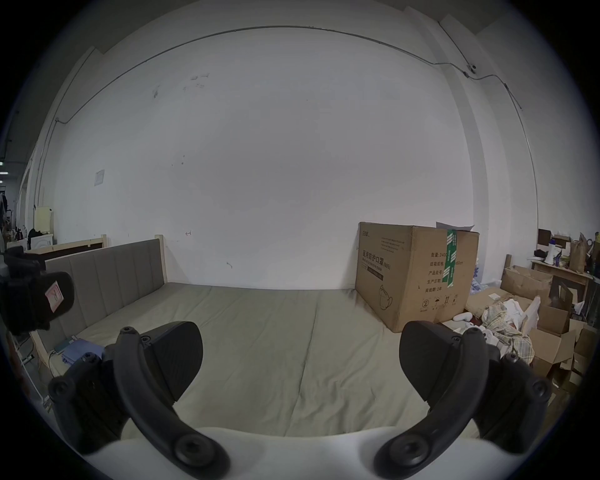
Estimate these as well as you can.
Give me the depth of pixel (248, 215). (Unit: centimeters) Roughly is fine. Say it as you would aloud. -> one hundred seventeen centimetres
does pixel (292, 248) exceed 300 centimetres in distance from the camera -> nope
Pixel (443, 142) is how far from the camera, in centimeters? Roughly is fine. Say it as you would aloud. -> one hundred fifteen centimetres
Could you estimate how far pixel (433, 190) is from the camera, in centimeters? Roughly is fine. Say it as you would aloud. -> one hundred twenty-one centimetres
what depth is pixel (166, 249) at
(Unit: centimeters) Roughly is fine. Say it as you would aloud. -> one hundred fifteen centimetres
